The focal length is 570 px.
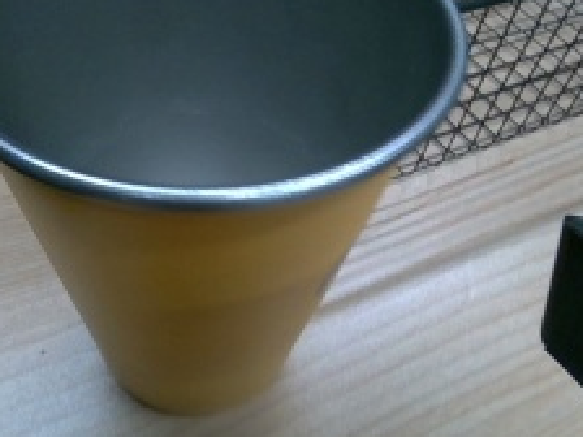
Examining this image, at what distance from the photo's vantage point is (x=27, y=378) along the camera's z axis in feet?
0.523

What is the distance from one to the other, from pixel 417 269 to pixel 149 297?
13.2 centimetres

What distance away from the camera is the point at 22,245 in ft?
0.608

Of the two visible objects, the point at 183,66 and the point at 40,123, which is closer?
the point at 40,123

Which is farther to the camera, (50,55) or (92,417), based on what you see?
(92,417)

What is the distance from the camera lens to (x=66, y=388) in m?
0.160

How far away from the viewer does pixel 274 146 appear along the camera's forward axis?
143 mm

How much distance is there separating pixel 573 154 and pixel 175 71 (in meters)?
0.186

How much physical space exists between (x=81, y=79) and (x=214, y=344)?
6.6 centimetres

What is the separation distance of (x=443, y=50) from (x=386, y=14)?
22 mm

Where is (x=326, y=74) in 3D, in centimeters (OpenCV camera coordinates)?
(0.7, -3.2, 12.8)

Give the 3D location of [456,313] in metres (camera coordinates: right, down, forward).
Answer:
(0.053, 0.031, 0.197)

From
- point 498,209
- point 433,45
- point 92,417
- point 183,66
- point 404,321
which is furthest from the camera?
point 498,209

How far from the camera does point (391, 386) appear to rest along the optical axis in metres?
0.178

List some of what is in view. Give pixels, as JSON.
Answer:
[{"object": "orange cup", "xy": [206, 185]}]

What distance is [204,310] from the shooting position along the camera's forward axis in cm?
9.5

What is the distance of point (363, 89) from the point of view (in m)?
0.121

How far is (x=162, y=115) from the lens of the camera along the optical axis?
14.1 centimetres
